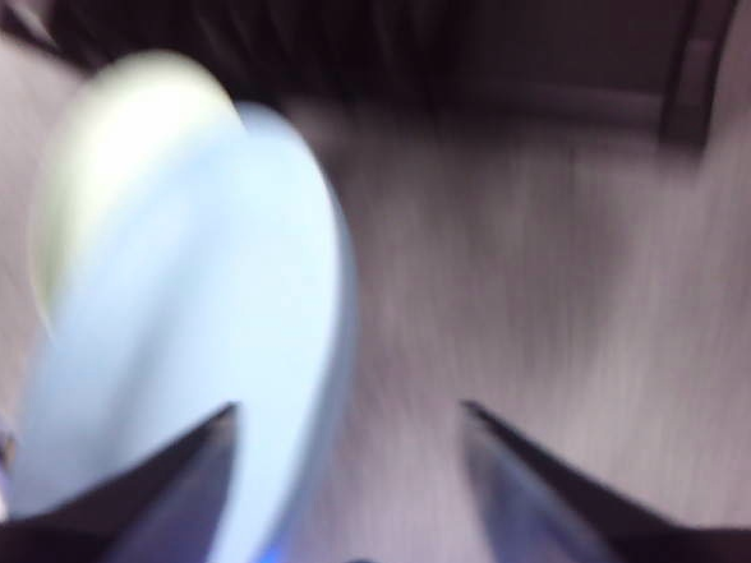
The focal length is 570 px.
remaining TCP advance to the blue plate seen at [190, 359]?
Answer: Around 11.1 cm.
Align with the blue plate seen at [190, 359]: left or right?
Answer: Left.
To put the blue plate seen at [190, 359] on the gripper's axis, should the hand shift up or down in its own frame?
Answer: Down.
